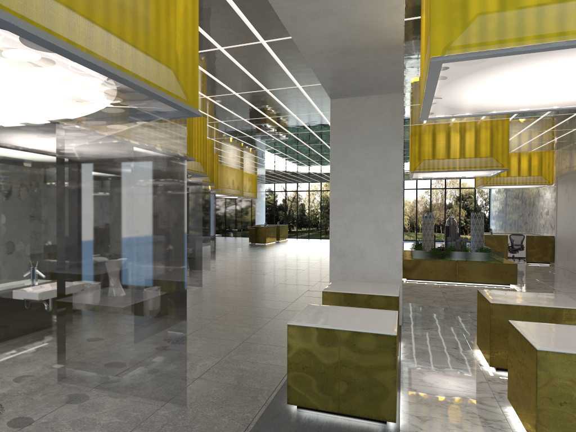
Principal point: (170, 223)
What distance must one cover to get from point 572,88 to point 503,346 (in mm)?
4039

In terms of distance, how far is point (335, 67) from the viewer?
9.16m

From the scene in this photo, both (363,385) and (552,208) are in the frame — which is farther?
(552,208)

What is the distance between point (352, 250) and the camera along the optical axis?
11542 mm

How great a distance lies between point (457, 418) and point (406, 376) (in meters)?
1.57

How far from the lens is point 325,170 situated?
119ft

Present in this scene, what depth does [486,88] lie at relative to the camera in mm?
6036

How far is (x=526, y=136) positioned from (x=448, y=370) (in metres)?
17.4

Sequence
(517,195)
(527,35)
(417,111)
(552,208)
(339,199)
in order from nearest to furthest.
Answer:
1. (527,35)
2. (339,199)
3. (417,111)
4. (552,208)
5. (517,195)

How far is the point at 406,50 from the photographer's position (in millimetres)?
9744

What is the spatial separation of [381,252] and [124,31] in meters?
8.88

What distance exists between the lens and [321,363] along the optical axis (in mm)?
6026

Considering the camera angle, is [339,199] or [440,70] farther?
[339,199]

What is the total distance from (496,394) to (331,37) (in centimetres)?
582

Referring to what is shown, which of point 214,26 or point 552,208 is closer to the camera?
point 214,26

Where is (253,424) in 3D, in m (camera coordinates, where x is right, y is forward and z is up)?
(0.99, 5.85, -2.45)

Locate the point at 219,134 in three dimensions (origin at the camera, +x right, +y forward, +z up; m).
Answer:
(2.00, 20.01, 3.72)

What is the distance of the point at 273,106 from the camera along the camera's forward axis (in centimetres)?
1479

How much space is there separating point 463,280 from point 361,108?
10.0m

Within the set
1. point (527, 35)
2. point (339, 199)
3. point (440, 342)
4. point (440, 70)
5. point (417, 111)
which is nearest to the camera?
point (527, 35)

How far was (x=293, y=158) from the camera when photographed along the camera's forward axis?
95.0 ft

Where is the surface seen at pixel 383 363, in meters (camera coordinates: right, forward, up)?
(2.52, 5.71, -1.67)

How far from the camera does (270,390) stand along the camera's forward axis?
6.97 metres
